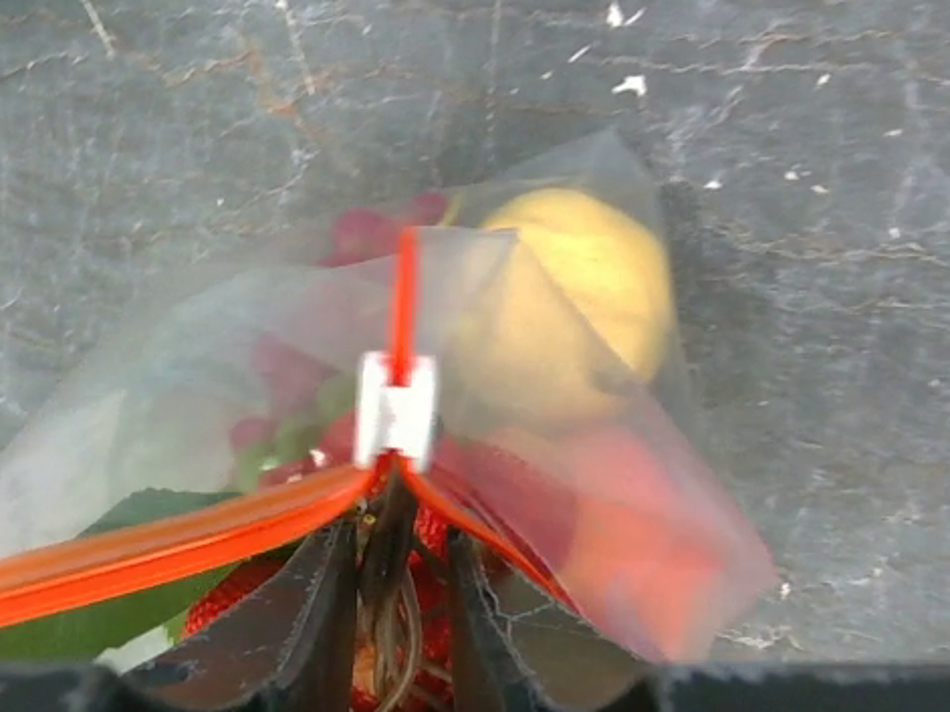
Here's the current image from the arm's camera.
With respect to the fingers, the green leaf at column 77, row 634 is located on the left.
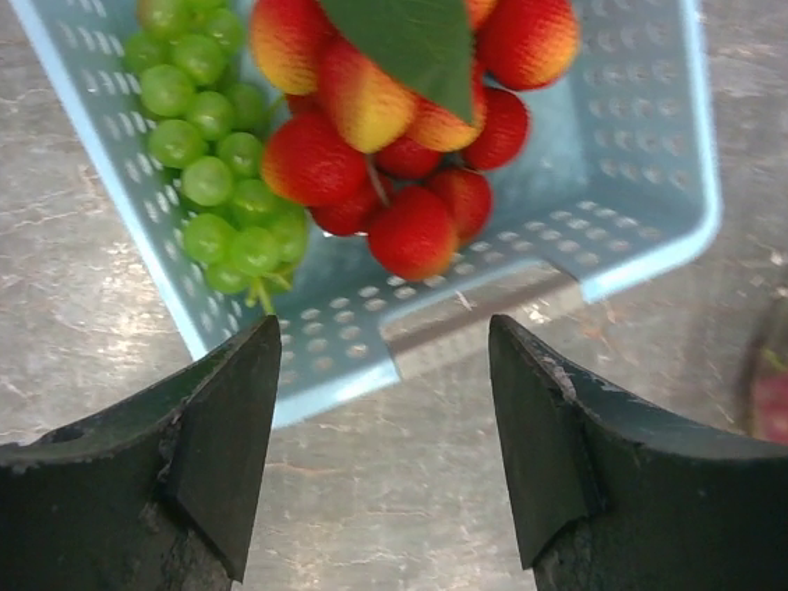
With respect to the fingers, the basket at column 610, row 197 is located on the right.
